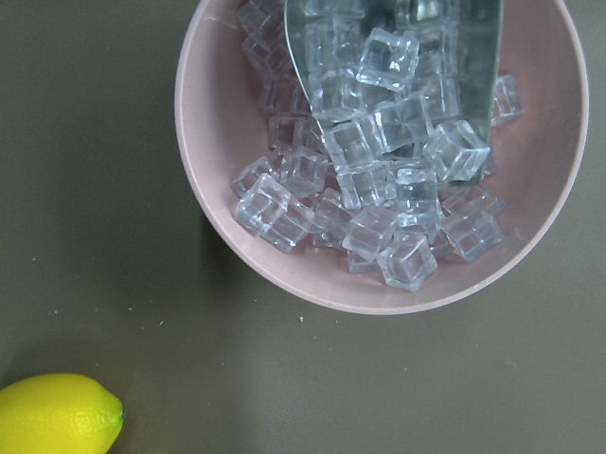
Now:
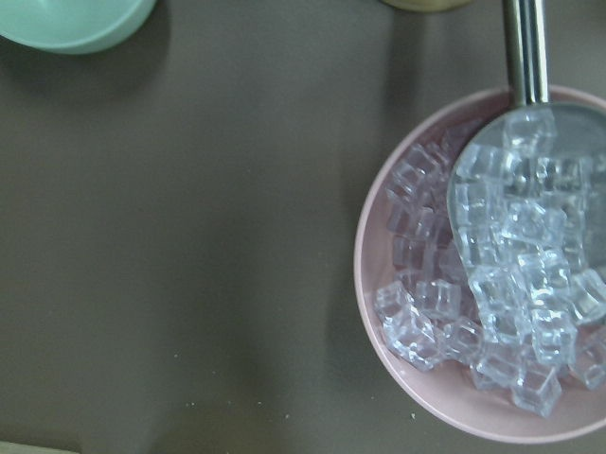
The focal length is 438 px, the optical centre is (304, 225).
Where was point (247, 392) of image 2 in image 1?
[116, 297]
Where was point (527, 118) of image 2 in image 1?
out of view
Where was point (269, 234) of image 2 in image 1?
[134, 119]
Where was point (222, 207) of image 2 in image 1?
[79, 90]
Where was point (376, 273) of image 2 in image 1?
[242, 152]
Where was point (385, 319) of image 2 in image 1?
[243, 194]
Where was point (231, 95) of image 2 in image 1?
out of view
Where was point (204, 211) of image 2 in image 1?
[58, 94]
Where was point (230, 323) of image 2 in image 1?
[94, 220]
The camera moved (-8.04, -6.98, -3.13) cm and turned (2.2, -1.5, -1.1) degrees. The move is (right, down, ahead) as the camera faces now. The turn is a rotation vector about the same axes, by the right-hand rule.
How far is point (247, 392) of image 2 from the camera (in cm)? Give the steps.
Same point in image 1: (116, 297)
Lens distortion: small
Without the rotation = (116, 297) rotated by (-2.2, 1.5, 1.1) degrees = (127, 310)
Disparity in x = 127 - 247 = -120 px
Pixels from centre = 127 - 304 = -177 px
Depth = (focal length · move right - pixels from centre · move ahead) / disparity = (438 · (-8.04) - (-177) · (-3.13)) / (-120) = (-3521.52 - 554.01) / (-120) = -4075.53 / (-120) = 34.0 cm
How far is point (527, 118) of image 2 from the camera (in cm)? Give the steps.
Same point in image 1: out of view, so can't triangulate
Estimated depth ≈ 24.4 cm
